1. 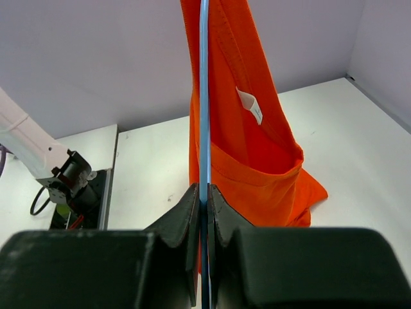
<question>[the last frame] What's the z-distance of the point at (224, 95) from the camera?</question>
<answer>roughly 19.6 cm</answer>
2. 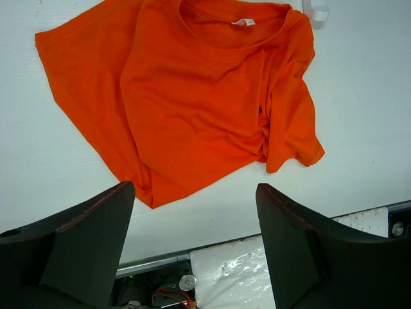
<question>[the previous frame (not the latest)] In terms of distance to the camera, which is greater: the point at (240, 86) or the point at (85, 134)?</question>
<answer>the point at (85, 134)</answer>
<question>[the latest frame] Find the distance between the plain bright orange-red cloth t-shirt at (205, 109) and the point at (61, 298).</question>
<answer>roughly 31.8 cm</answer>
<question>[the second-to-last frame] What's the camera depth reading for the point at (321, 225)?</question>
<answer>roughly 45.4 cm</answer>
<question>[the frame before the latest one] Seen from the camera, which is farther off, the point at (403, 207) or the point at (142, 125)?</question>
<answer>the point at (142, 125)</answer>
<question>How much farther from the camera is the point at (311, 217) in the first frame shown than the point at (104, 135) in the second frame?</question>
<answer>10.3 cm</answer>
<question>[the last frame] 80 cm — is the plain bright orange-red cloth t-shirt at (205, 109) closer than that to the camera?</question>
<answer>yes</answer>
